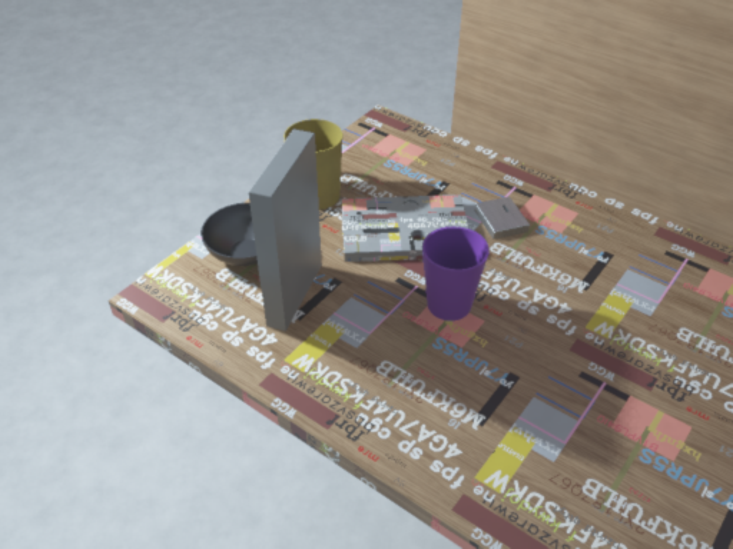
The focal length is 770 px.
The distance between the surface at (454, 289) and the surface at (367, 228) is 0.195 m.
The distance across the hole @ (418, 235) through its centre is 0.022 m.
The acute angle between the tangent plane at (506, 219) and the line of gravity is 89 deg.
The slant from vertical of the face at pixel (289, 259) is 0 deg.
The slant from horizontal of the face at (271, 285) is 90 deg.
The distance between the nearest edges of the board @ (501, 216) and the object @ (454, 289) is 0.110 m.
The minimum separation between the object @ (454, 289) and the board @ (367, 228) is 0.055 m.
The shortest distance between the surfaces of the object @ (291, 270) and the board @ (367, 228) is 0.030 m.
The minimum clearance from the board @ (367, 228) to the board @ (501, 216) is 0.018 m.
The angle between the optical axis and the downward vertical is 46 deg.
